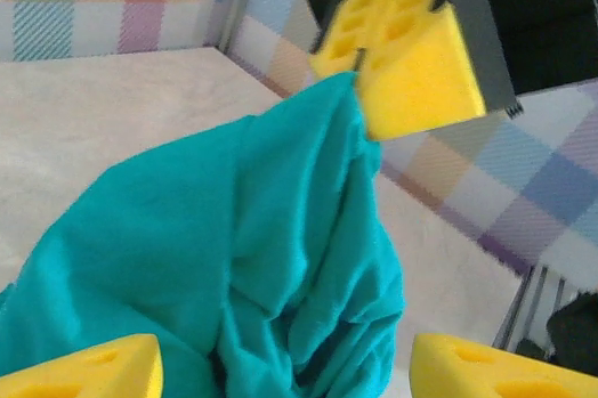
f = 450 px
What lateral offset do the fingertips have to make up to be aligned with the fabric at 234,243? -> 1.4 cm left
How far should I advance the hand so its fingertips are level with the fabric at 234,243? -> 3.4 cm
